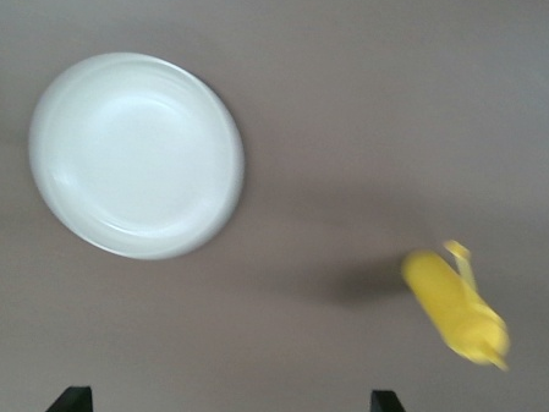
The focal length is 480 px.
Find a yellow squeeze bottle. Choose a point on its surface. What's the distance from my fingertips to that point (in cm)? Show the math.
Where the fingertips would meet: at (236, 400), depth ≈ 16.4 cm
Yellow squeeze bottle: at (457, 307), depth ≈ 40.5 cm
Forward = object depth - fingertip depth = 40.5 - 16.4 = 24.1 cm
Right of the fingertips ≈ 17.5 cm
Down from the fingertips ≈ 0.8 cm
Distance = sqrt(forward^2 + right^2 + down^2) = sqrt(24.1^2 + 17.5^2 + 0.8^2) = 29.8 cm
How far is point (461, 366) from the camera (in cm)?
55.8
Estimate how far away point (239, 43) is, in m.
0.45
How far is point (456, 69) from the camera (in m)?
0.46
